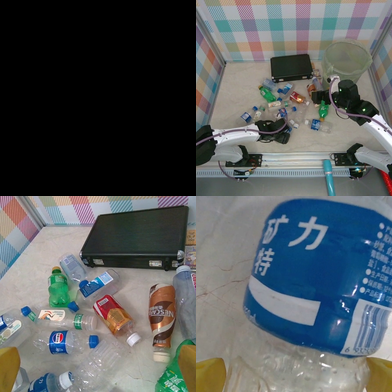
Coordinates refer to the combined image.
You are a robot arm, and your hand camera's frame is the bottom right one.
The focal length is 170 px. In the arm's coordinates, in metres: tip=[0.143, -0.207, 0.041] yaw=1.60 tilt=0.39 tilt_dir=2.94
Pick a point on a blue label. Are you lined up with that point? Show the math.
Blue label: pixel (325, 279)
Where the gripper would land: (293, 367)
Error right in the image ≈ 0.005 m
Error up in the image ≈ 0.045 m
Image right, in the arm's axes = (cos(yaw), sin(yaw)) = (cos(1.60), sin(1.60)) = (-0.029, 1.000)
Image up, in the arm's axes = (-sin(yaw), cos(yaw)) = (-1.000, -0.029)
Move = error right * image right + error up * image up = 0.005 * (-0.029, 1.000) + 0.045 * (-1.000, -0.029) = (-0.045, 0.004) m
Goal = tip + move = (0.143, -0.207) + (-0.045, 0.004) = (0.098, -0.203) m
Length of the move = sqrt((-0.045)^2 + 0.004^2) = 0.045 m
Lined up (within 0.02 m)? 0.045 >= 0.02, so no
